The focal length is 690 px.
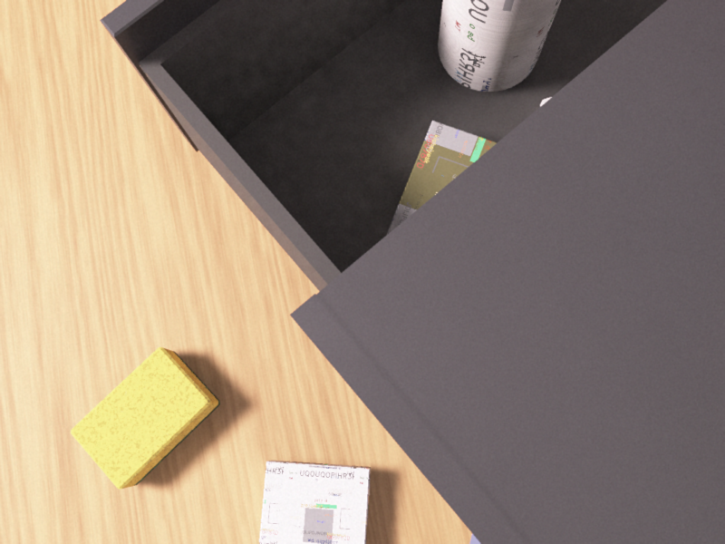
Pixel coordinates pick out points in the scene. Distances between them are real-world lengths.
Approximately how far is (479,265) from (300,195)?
0.196 metres

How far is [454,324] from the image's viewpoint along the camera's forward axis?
0.268 metres

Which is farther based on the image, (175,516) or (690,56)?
(175,516)

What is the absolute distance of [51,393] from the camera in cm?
59.5

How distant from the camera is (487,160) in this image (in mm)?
282

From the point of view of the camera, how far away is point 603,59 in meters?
0.289

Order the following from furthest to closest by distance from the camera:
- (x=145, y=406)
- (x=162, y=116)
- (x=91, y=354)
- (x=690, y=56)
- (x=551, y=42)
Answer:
(x=162, y=116) → (x=91, y=354) → (x=145, y=406) → (x=551, y=42) → (x=690, y=56)

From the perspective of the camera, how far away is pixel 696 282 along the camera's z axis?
0.877ft

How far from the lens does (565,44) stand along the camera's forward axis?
458 mm

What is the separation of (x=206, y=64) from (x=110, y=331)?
317 mm

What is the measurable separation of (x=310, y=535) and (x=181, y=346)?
7.55 inches

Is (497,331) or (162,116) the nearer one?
(497,331)

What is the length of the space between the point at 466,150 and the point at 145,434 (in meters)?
0.338

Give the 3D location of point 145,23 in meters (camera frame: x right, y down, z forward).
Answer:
(-0.102, -0.117, 0.326)

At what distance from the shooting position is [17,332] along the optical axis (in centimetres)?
60.8

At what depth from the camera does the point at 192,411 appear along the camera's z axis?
0.552m

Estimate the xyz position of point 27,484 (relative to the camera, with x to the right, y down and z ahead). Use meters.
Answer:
(-0.280, 0.178, 0.580)

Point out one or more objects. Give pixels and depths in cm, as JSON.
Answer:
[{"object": "sponge", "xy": [145, 418], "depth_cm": 55.2}]
